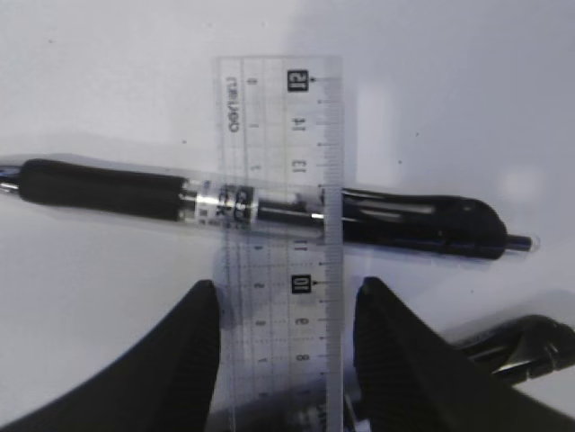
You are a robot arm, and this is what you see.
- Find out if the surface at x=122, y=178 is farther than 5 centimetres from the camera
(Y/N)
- Y.
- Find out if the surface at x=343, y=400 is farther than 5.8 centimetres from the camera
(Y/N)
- Y.
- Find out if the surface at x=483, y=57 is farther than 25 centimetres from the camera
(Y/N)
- N.
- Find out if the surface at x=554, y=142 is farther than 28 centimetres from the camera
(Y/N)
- N.
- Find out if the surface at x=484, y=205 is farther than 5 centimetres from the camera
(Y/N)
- Y.
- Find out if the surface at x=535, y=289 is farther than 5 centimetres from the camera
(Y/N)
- Y.
